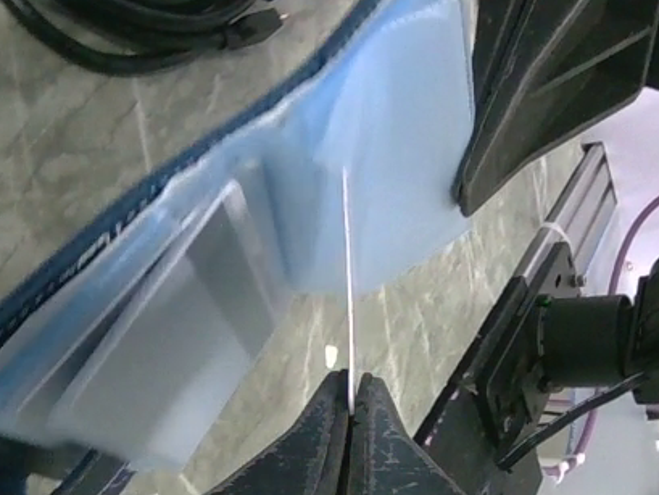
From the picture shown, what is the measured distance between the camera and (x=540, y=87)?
19.7 cm

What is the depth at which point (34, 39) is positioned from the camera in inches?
8.18

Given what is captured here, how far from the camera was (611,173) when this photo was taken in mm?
696

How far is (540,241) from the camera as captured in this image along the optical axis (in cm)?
51.7

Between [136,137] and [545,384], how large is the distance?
33.1 cm

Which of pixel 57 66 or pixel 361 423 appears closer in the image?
pixel 361 423

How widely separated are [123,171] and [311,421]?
141 millimetres

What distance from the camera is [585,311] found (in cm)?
44.4

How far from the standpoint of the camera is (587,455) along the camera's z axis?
558 millimetres

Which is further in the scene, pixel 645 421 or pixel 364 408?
pixel 645 421

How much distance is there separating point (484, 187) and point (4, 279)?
0.438 feet

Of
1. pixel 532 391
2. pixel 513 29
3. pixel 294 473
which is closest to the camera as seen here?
pixel 294 473

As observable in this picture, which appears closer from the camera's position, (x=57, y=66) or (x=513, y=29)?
(x=513, y=29)

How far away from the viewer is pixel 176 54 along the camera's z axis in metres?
0.243

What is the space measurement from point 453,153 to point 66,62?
11.7cm

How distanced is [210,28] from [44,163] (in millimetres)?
77

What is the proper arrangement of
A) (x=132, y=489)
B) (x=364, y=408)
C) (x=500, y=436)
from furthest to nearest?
(x=500, y=436) → (x=132, y=489) → (x=364, y=408)

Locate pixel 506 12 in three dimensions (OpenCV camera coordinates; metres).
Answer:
(0.048, -0.063, 0.190)

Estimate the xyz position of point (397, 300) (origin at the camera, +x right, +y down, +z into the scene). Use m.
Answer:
(0.034, 0.027, 0.346)

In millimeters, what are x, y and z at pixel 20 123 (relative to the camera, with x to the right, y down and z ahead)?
(-84, -34, 202)

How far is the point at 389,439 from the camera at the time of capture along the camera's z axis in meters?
0.101

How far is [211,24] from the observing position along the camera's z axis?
0.247 m

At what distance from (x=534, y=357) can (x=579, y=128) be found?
0.874ft
